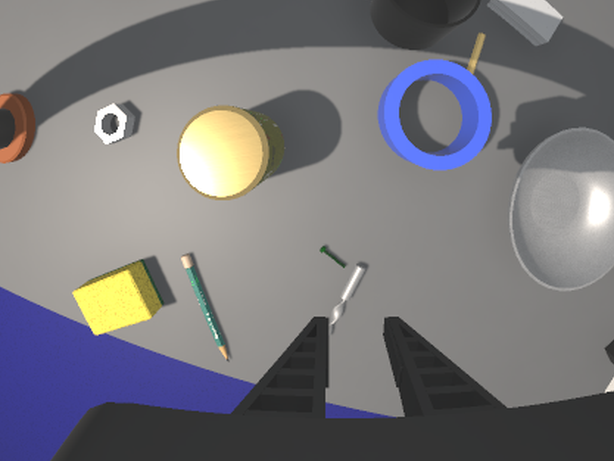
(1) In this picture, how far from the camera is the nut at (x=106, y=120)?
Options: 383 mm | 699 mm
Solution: 383 mm
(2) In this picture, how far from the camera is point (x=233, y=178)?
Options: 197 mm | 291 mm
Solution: 291 mm
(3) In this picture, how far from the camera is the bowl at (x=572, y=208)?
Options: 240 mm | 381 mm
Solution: 381 mm
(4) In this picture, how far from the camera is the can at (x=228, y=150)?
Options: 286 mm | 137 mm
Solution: 286 mm
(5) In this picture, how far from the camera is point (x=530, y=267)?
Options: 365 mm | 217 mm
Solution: 365 mm
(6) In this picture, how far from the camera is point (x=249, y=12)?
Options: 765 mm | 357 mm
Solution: 357 mm
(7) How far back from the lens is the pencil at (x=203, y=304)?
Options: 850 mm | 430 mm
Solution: 430 mm
